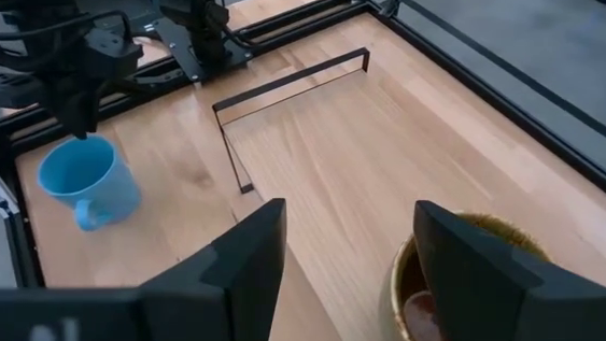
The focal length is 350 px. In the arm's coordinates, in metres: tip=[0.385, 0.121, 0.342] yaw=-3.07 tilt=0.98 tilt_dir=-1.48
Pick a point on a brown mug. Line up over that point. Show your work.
Brown mug: pixel (414, 296)
Where the gripper would land: (344, 329)
Error right in the image: about 0.058 m
Error up in the image: about 0.022 m
Image right, in the arm's axes = (cos(yaw), sin(yaw)) = (cos(-3.07), sin(-3.07)) = (-0.997, -0.072)
Image up, in the arm's axes = (-sin(yaw), cos(yaw)) = (0.072, -0.997)
Move = error right * image right + error up * image up = 0.058 * (-0.997, -0.072) + 0.022 * (0.072, -0.997) = (-0.056, -0.026) m
Goal = tip + move = (0.385, 0.121) + (-0.056, -0.026) = (0.329, 0.095) m
Distance to move = sqrt((-0.056)^2 + (-0.026)^2) = 0.062 m
Already lined up (within 0.02 m)? 0.062 >= 0.02, so no
